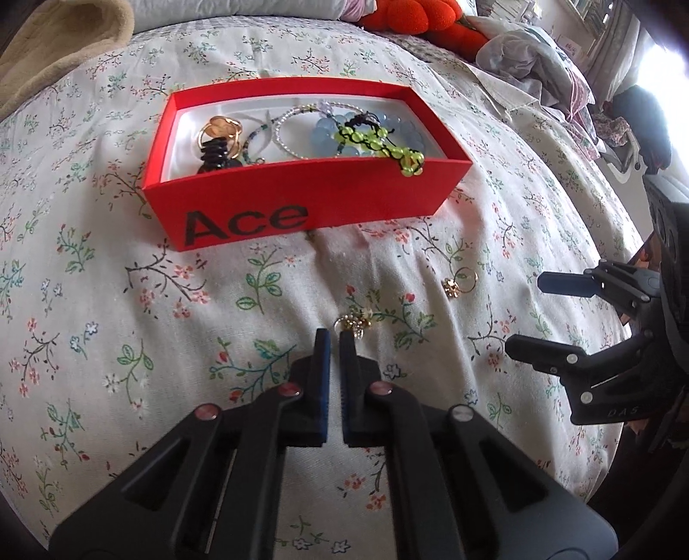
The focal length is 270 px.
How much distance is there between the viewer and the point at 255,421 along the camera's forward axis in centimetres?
6.3

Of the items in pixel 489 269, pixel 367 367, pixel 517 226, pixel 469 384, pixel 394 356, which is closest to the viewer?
pixel 367 367

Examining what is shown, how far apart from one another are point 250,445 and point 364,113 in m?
0.18

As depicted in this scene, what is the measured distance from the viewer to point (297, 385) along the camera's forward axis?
8.0 centimetres

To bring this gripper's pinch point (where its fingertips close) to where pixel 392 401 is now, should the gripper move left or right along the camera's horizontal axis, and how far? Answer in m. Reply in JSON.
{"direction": "right", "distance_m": 0.018}

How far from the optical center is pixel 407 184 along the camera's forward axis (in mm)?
141

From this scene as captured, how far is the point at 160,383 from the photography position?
0.330 feet

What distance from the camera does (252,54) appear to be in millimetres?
259

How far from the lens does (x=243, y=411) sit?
0.231ft

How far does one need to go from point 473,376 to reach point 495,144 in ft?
1.07

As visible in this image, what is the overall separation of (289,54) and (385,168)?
1.010 ft

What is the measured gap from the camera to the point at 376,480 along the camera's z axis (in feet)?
0.32

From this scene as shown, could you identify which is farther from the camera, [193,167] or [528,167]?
[528,167]

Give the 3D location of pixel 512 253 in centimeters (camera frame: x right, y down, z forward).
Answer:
(15.6, -1.6, 19.2)

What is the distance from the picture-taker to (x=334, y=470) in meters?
0.10

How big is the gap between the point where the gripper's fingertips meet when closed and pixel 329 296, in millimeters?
25

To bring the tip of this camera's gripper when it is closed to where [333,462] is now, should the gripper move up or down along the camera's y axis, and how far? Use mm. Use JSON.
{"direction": "down", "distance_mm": 55}

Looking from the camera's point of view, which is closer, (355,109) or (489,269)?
(355,109)

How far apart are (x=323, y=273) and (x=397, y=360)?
0.06 m

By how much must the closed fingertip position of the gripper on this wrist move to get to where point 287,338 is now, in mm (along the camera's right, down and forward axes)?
(-22, -1, -3)

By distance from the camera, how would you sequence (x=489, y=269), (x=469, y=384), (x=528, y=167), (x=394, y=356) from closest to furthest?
(x=469, y=384) → (x=394, y=356) → (x=489, y=269) → (x=528, y=167)

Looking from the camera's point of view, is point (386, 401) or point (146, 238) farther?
point (146, 238)

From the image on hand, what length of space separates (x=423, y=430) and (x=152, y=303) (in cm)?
13.3

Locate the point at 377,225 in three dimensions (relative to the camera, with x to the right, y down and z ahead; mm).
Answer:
(29, -29, 169)

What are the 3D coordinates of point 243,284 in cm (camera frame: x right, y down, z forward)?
(-4.7, 0.7, 13.4)

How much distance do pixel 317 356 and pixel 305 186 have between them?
0.08 m

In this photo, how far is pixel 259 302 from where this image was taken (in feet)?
0.43
